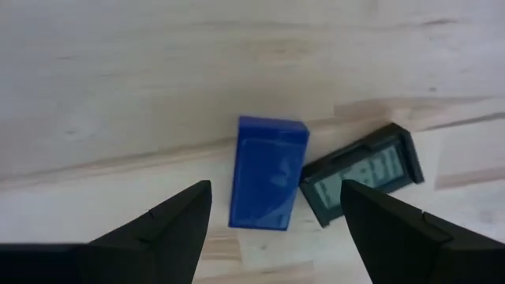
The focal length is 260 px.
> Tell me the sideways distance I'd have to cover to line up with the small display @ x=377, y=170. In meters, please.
right by 0.053
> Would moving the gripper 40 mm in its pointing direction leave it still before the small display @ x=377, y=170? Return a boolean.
false
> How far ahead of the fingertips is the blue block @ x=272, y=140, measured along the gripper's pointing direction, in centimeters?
1.5
